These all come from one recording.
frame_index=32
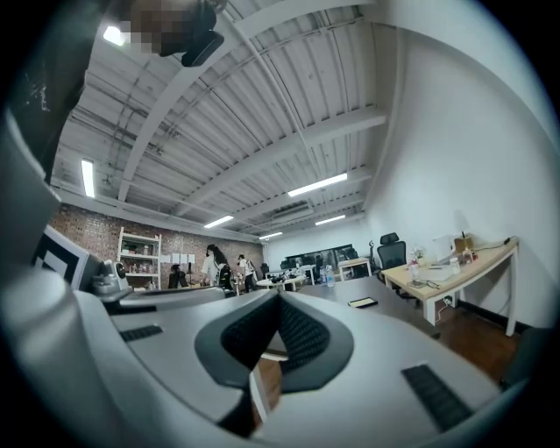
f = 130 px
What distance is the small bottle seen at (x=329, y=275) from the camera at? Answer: About 1.29 m.
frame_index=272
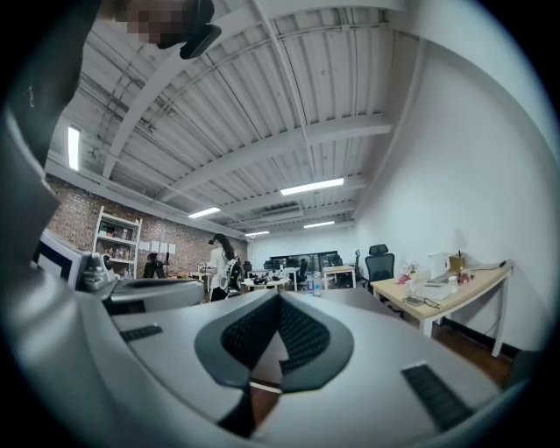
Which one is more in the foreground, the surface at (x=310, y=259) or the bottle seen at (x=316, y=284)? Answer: That would be the bottle seen at (x=316, y=284).
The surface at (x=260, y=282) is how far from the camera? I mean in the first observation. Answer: Its depth is about 2.57 m.
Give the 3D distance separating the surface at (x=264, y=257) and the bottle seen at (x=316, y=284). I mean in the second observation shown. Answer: Approximately 4.40 m.
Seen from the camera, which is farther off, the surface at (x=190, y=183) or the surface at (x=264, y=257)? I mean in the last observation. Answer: The surface at (x=264, y=257) is more distant.
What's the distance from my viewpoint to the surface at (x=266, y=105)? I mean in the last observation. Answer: I'd estimate 1.43 m.
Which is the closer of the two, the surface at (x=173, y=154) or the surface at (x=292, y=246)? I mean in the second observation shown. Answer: The surface at (x=173, y=154) is closer.
